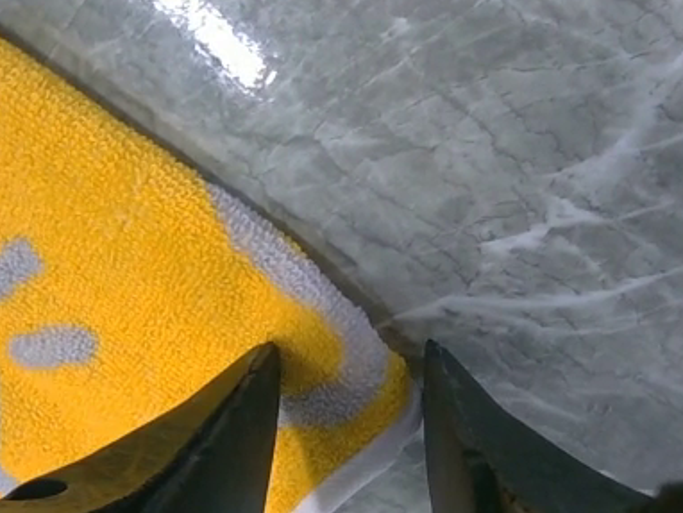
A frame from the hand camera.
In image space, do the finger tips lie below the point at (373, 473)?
no
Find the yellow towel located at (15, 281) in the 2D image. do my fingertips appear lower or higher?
lower
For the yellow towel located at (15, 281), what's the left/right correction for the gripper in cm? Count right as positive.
-7.3
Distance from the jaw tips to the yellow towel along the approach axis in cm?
1.5
